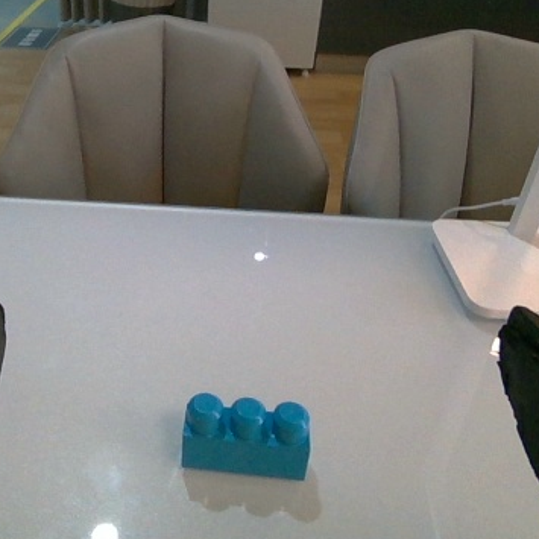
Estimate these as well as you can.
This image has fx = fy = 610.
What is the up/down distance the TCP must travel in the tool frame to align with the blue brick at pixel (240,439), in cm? 31.1 down
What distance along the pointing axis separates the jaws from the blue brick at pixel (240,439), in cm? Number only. 21.8
